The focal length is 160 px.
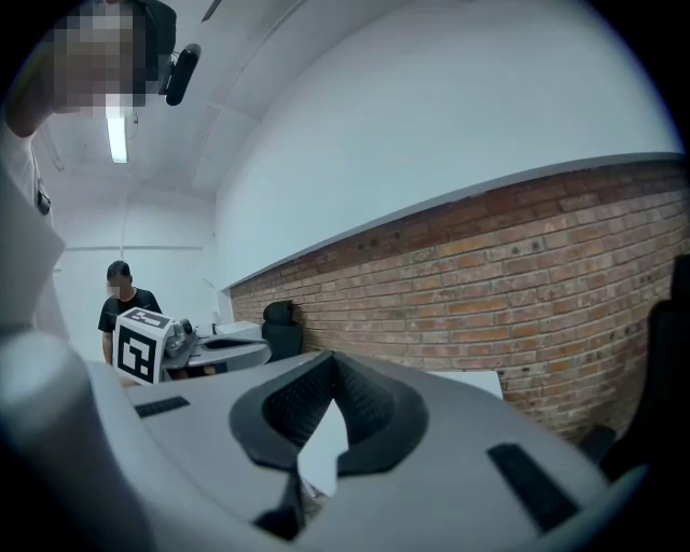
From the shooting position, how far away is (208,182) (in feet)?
6.094

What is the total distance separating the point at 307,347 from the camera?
106.9cm

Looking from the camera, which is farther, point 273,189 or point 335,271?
point 273,189

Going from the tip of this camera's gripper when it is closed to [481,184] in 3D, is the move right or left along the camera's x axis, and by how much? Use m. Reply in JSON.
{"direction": "right", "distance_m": 0.446}

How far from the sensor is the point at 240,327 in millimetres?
1200

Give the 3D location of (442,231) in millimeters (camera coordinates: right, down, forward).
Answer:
(395, -168, 572)

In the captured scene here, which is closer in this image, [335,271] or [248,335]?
[335,271]

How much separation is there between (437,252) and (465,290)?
18.2 centimetres

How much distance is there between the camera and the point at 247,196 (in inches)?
51.50

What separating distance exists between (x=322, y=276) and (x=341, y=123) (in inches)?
33.43

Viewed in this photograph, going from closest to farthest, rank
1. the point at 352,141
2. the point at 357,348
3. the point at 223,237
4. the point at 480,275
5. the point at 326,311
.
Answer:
the point at 480,275 → the point at 352,141 → the point at 357,348 → the point at 326,311 → the point at 223,237

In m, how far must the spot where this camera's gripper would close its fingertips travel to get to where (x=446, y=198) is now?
0.616

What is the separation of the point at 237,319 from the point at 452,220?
2.482 meters

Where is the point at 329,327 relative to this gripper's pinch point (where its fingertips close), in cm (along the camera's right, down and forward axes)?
(-6.9, 26.5, 83.8)

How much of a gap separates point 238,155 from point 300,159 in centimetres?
145.5

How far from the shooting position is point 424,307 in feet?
2.059

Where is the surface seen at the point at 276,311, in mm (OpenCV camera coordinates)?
(-449, 254, 1061)

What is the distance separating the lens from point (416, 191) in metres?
0.496

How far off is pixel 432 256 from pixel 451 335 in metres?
0.330

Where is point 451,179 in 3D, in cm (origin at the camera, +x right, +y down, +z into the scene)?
(35.1, -30.4, 42.4)

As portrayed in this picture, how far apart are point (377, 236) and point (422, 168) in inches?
13.66

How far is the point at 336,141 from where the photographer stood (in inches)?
26.78

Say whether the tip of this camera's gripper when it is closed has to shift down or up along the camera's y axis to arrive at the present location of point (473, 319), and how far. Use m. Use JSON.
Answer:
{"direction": "down", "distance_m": 0.120}

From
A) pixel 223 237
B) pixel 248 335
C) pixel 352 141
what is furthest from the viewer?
pixel 223 237

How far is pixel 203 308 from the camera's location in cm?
185.9

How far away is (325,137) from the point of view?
0.724m
